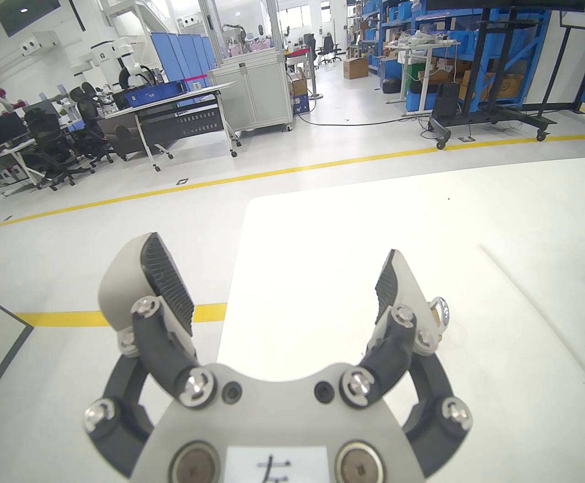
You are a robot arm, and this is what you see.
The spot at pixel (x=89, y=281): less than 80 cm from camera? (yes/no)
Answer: no
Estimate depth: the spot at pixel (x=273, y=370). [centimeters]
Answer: about 26 cm
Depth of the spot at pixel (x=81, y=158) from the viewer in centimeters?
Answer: about 360 cm
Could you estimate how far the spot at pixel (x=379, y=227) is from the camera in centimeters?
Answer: about 39 cm
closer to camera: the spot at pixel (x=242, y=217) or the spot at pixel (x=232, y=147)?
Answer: the spot at pixel (x=242, y=217)
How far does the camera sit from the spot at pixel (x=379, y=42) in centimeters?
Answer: about 443 cm
